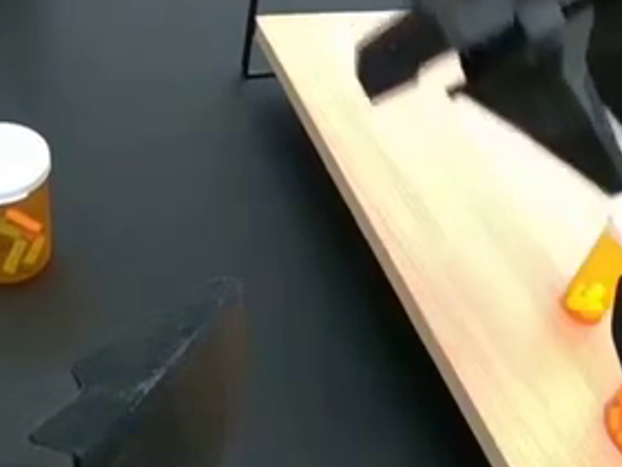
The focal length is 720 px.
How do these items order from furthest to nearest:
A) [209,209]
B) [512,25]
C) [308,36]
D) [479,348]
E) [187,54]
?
[187,54] → [308,36] → [209,209] → [479,348] → [512,25]

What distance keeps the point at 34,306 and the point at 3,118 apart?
0.454 feet

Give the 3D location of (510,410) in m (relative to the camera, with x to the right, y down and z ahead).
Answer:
(0.085, 0.074, 0.304)

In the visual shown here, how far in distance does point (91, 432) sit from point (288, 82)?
383 millimetres

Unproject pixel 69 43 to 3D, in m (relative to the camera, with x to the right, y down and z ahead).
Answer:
(-0.163, -0.130, 0.489)

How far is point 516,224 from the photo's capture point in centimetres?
38.0

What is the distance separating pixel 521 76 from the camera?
261 millimetres

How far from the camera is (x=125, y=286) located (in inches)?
14.44

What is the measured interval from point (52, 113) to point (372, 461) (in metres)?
0.278

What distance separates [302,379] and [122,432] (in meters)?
0.288

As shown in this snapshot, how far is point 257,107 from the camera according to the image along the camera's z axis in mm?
479

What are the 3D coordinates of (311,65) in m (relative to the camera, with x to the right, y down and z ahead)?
(0.001, -0.105, 0.443)

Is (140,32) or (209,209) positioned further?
(140,32)

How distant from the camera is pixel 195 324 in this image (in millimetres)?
87

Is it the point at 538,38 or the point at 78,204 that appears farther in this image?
the point at 78,204

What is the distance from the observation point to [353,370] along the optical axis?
35.8 cm

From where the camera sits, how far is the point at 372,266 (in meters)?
0.405

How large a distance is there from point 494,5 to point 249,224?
219mm

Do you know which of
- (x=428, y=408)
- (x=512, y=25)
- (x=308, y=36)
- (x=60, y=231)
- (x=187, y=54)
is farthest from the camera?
(x=187, y=54)

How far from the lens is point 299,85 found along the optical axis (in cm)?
42.7

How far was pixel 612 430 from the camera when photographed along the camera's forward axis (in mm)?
302

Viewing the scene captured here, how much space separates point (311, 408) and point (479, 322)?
8.8 cm

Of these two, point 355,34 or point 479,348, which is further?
point 355,34
